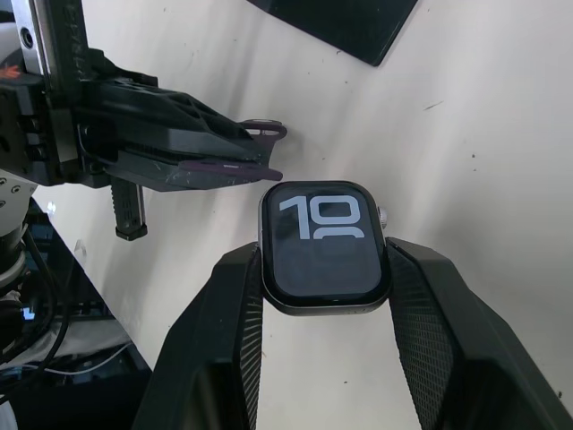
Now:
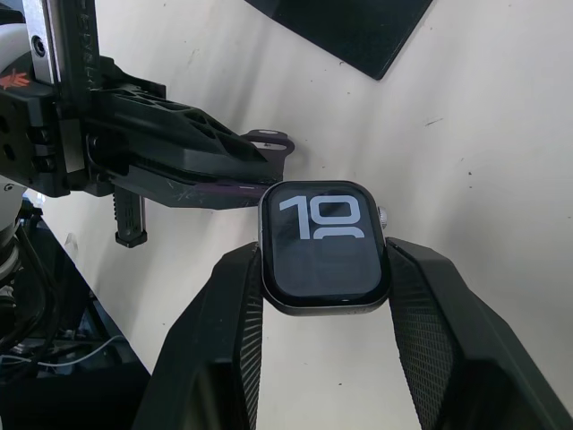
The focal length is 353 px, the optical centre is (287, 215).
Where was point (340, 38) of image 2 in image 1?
[336, 27]
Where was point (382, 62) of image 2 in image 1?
[379, 47]
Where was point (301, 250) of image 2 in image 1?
moved
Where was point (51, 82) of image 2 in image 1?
[40, 73]
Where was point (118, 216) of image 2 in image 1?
[116, 209]
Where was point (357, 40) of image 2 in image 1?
[353, 27]
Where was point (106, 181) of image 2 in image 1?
[100, 171]
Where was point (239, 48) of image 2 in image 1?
[236, 44]
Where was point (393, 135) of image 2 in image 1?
[391, 122]
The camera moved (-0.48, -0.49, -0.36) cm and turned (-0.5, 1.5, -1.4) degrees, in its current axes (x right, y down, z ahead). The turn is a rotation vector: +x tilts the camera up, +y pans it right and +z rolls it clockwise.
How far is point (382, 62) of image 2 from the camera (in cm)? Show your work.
Same point in image 1: (379, 47)
Lens distortion: small
With the camera's turn undone = (379, 47) rotated by (0.5, -1.5, 1.4) degrees = (374, 47)
Disparity in y = 47 − 62 = -15 px
Pixels from centre = 47 − 215 = -168 px
Depth = (focal length × move down − pixels from centre × move ahead) ÷ disparity = (353 × (-0.49) − (-168) × (-0.36)) ÷ (-15) = (-172.97 − 60.48) ÷ (-15) = -233.45 ÷ (-15) = 15.6 cm
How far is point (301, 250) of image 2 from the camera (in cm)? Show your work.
Same point in image 1: it moved, so can't triangulate
Estimated depth ≈ 9.2 cm
